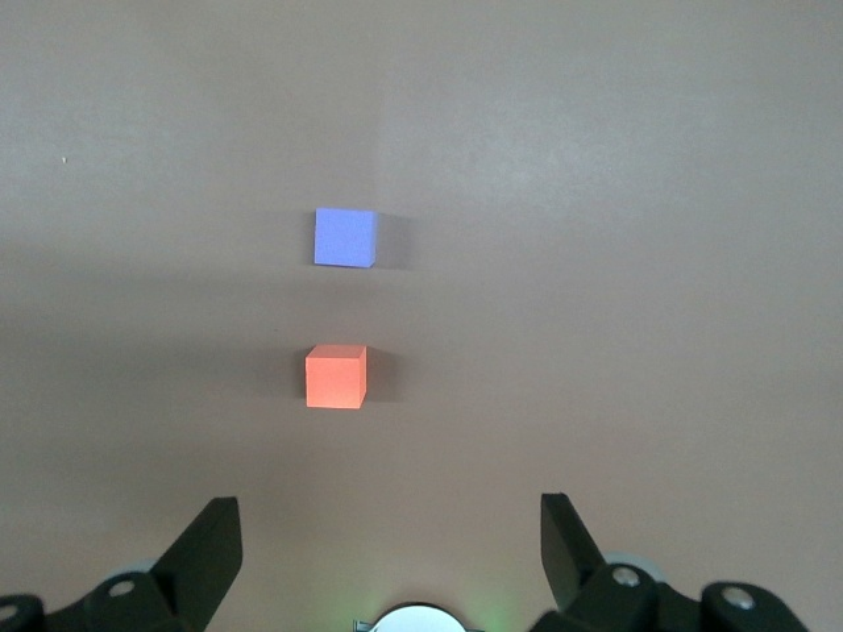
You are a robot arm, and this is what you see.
How far left or right of the fingertips is the blue block? Round it.
Answer: 7 centimeters left, roughly.
Need depth of the blue block from the camera. Round it.
Answer: 55 centimeters or so.
I'd like to know the vertical offset, gripper frame, from my fingers' line to the blue block. Round it.
Answer: Roughly 10 centimeters up.
